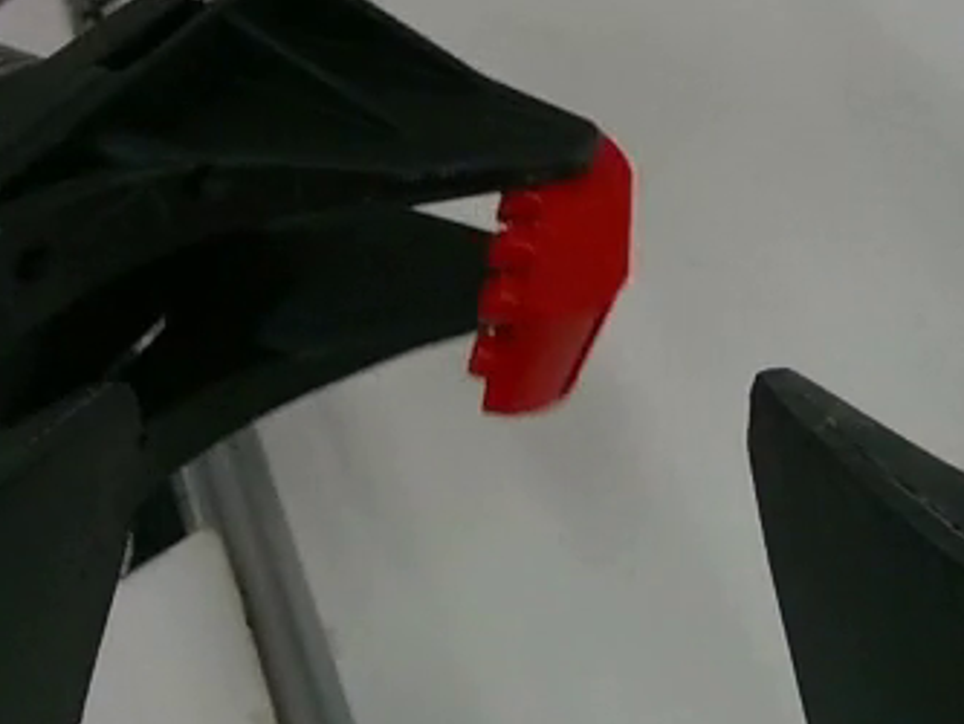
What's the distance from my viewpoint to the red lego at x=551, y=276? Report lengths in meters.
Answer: I'd estimate 0.216 m.
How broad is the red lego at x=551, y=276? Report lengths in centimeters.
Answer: I'd put it at 2.5 cm.
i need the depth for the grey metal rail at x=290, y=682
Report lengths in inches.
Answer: That's 19.0 in.
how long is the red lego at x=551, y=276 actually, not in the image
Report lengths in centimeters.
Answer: close to 4.8 cm
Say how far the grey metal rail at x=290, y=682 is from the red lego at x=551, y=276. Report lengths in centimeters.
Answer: Straight line: 33.5 cm.
